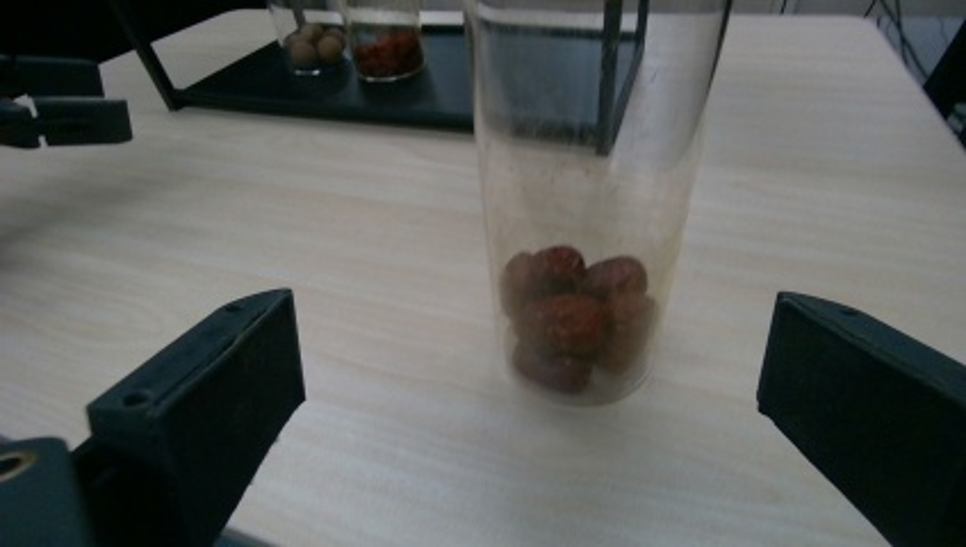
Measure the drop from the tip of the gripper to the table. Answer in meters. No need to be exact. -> 0.08 m
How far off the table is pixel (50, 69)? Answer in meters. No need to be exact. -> 0.07 m
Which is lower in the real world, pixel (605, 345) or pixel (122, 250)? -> pixel (122, 250)
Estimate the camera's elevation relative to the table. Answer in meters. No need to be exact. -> 0.17 m
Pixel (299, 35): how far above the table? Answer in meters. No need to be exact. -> 0.04 m
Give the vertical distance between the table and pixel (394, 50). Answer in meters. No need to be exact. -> 0.03 m
